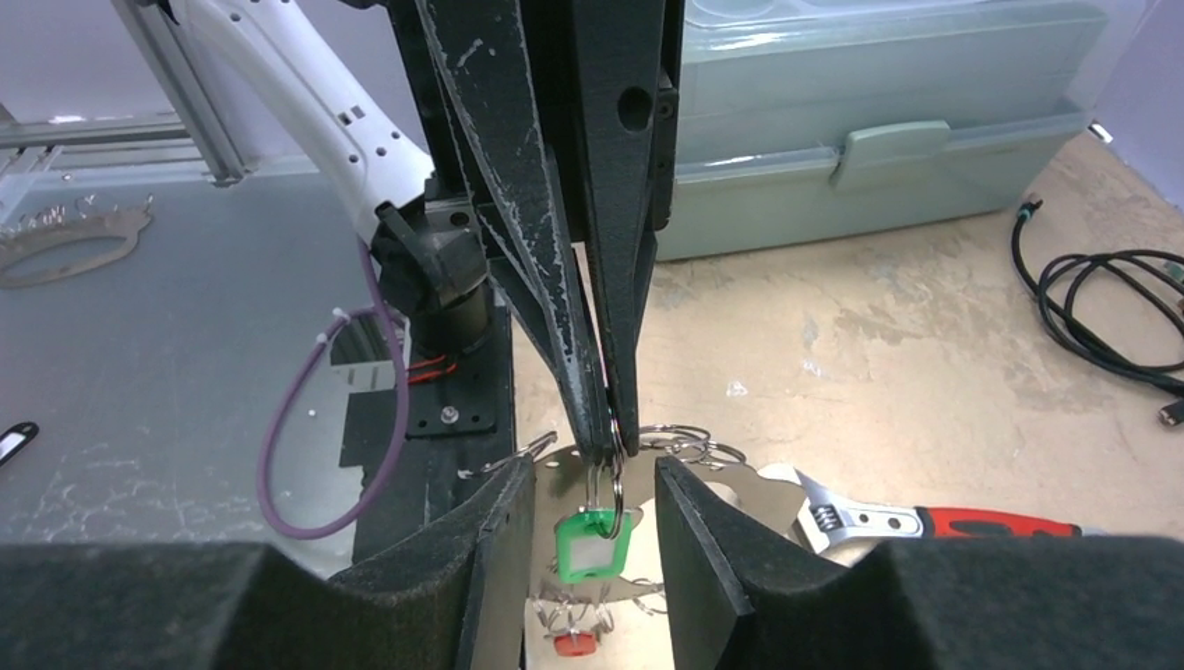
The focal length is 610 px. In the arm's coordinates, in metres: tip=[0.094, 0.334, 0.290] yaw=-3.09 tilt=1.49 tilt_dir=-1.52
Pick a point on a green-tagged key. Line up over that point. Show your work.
Green-tagged key: pixel (589, 557)
Going straight down, the gripper lands at: (595, 450)
Error right in the image: about -0.002 m
Error up in the image: about -0.014 m
Image right, in the arm's axes = (cos(yaw), sin(yaw)) = (cos(-3.09), sin(-3.09)) = (-0.999, -0.052)
Image up, in the arm's axes = (-sin(yaw), cos(yaw)) = (0.052, -0.999)
Move = error right * image right + error up * image up = -0.002 * (-0.999, -0.052) + (-0.014) * (0.052, -0.999) = (0.001, 0.014) m
New position = tip + move = (0.094, 0.334) + (0.001, 0.014) = (0.095, 0.348) m
Length of the move = sqrt(0.001^2 + 0.014^2) = 0.014 m
Already lined up (within 0.02 m)? 0.014 < 0.02, so yes
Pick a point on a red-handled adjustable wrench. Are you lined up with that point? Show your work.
Red-handled adjustable wrench: pixel (841, 519)
Going straight down, the gripper lands at: (595, 450)
Error right in the image: about 0.164 m
Error up in the image: about 0.093 m (measured in the arm's xy plane; from this camera angle, the point appears below the landing spot)
Image right, in the arm's axes = (cos(yaw), sin(yaw)) = (cos(-3.09), sin(-3.09)) = (-0.999, -0.052)
Image up, in the arm's axes = (-sin(yaw), cos(yaw)) = (0.052, -0.999)
Move = error right * image right + error up * image up = 0.164 * (-0.999, -0.052) + 0.093 * (0.052, -0.999) = (-0.159, -0.101) m
New position = tip + move = (0.094, 0.334) + (-0.159, -0.101) = (-0.065, 0.233) m
Length of the move = sqrt((-0.159)^2 + (-0.101)^2) = 0.188 m
Lined up (within 0.02 m)? 0.188 >= 0.02, so no
